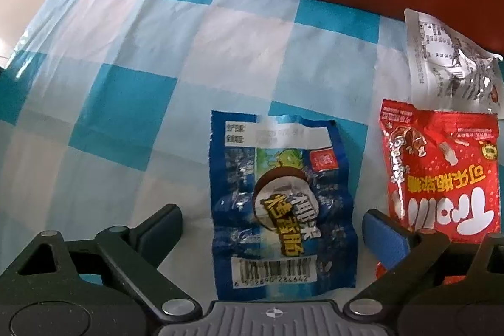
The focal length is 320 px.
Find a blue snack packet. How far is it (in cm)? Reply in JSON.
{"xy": [285, 239], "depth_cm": 14.0}
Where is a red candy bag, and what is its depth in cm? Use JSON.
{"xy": [440, 156], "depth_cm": 15.1}
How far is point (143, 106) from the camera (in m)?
0.170
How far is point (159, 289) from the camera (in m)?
0.066
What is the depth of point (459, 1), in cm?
16.0
